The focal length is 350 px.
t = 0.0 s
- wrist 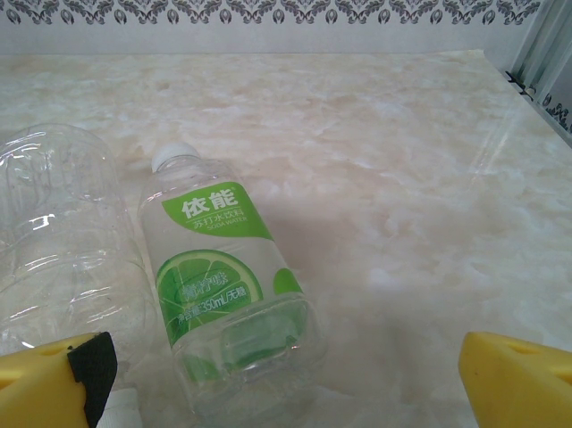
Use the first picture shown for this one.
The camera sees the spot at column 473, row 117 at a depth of 33 cm.
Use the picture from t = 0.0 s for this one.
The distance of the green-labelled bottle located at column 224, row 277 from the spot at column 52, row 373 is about 7 cm.
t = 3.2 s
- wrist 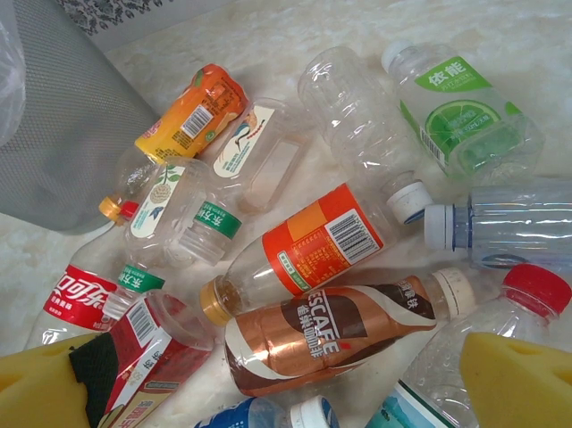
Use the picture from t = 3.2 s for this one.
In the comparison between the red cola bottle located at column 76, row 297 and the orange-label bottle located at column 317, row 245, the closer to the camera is the orange-label bottle.
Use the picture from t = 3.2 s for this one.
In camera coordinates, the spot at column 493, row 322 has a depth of 20 cm.
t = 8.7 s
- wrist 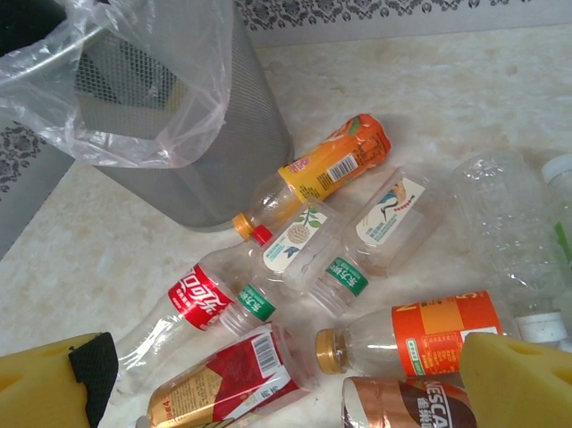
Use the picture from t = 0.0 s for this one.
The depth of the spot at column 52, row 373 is 7 cm.
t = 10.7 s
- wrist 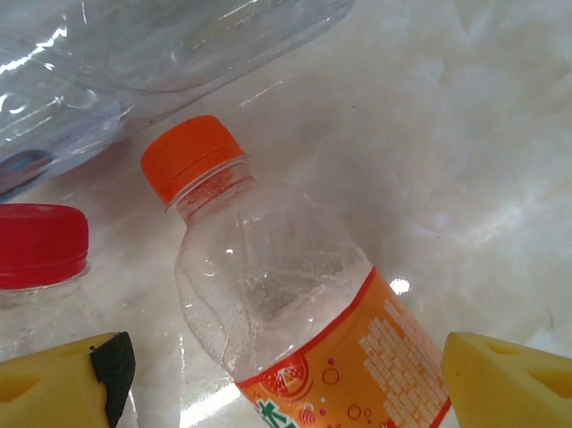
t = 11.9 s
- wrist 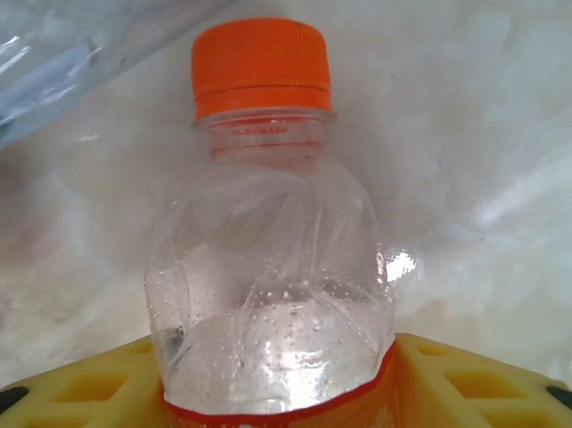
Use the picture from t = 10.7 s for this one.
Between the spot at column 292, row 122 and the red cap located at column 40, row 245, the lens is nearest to the red cap located at column 40, row 245.
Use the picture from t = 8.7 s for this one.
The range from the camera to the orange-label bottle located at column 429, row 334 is 27 cm.
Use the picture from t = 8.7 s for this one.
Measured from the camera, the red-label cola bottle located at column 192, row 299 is 36 cm away.
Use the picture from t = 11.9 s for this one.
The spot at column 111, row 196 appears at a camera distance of 11 cm.
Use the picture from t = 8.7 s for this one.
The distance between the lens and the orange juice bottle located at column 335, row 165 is 39 cm.
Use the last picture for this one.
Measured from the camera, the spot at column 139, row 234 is 11 cm away.
